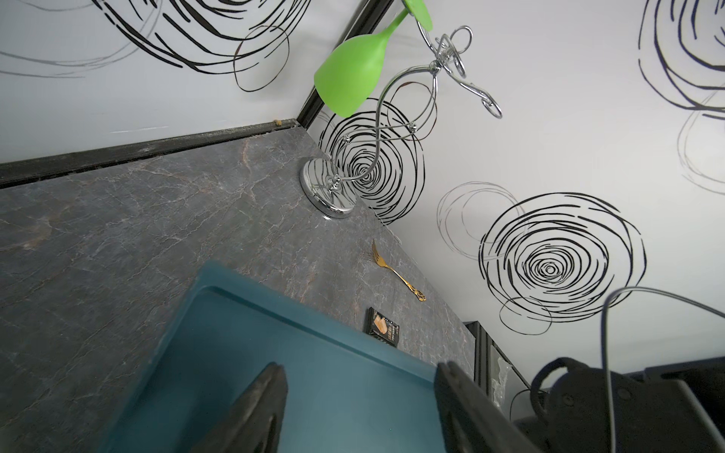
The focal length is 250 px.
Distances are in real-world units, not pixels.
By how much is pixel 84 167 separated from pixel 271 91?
12.94 inches

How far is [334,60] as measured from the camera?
14.75 inches

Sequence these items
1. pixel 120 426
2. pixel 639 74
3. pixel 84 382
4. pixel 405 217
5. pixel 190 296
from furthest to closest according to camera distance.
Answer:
pixel 405 217
pixel 639 74
pixel 84 382
pixel 190 296
pixel 120 426

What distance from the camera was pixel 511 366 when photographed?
2.394 feet

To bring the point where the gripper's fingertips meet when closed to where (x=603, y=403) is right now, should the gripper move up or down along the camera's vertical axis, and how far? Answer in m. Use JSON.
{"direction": "down", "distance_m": 0.045}

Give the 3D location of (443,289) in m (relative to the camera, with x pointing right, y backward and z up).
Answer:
(0.246, -0.745, -0.165)

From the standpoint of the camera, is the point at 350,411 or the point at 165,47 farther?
the point at 165,47

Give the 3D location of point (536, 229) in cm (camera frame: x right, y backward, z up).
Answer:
(40.8, -58.8, 0.0)

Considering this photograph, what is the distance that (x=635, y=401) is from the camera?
0.464 ft

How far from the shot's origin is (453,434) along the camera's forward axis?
8.1 centimetres

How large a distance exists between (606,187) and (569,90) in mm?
195

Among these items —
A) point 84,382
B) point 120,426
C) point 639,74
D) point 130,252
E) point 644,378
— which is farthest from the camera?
point 639,74

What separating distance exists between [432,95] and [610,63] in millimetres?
296

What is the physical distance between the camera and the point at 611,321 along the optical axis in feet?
1.973

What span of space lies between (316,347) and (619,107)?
0.636m

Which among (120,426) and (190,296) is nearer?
(120,426)

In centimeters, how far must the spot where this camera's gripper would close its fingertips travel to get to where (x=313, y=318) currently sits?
4.3

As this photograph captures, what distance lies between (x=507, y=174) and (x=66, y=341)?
714 mm

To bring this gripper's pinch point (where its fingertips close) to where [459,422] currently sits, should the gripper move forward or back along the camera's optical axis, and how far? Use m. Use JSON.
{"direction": "back", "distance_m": 0.020}

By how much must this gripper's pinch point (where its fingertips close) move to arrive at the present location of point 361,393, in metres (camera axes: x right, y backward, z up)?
(0.001, -0.038, -0.031)

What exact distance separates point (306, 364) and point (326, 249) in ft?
1.229

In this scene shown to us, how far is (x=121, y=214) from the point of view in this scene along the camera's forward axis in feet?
0.975

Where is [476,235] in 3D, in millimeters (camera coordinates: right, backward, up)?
(299, -650, -15)

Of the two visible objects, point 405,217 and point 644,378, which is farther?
point 405,217

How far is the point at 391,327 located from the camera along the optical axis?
0.484 meters

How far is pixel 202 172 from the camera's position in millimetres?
396

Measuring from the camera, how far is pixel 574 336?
0.652 meters
